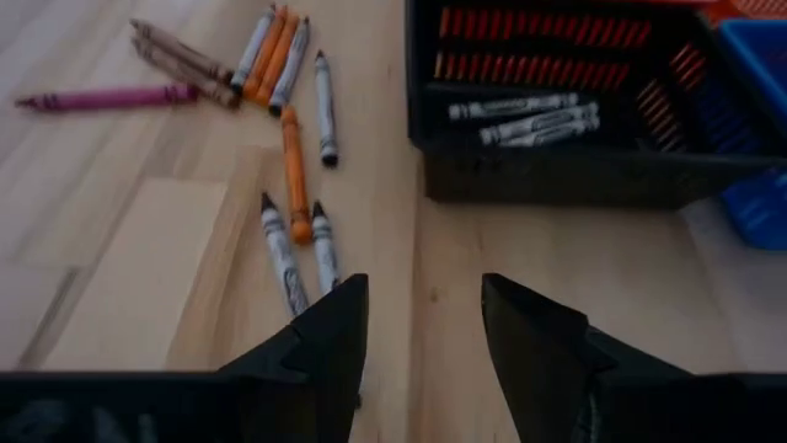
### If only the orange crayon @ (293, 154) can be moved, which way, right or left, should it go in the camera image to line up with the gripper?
right

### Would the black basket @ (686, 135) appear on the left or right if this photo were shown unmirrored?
right

